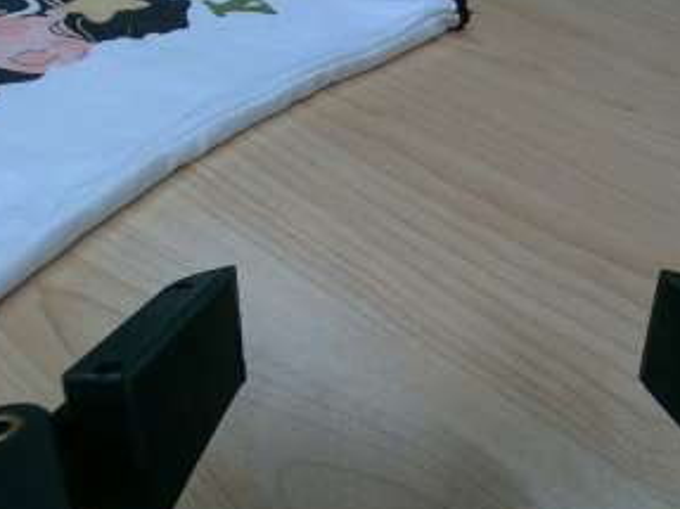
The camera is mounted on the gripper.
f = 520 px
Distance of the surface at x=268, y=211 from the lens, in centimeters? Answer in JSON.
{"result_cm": 16.3}
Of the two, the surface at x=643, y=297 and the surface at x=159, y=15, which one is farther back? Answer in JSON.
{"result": "surface at x=159, y=15"}
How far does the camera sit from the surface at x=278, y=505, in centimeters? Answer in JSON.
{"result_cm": 10.7}
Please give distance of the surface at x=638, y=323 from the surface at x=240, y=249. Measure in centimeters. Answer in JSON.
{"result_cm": 12.0}
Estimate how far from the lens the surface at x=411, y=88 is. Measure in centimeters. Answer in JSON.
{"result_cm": 22.1}
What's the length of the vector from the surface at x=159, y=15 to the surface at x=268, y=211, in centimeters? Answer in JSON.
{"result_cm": 12.8}
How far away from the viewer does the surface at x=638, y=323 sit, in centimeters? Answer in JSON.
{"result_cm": 14.5}
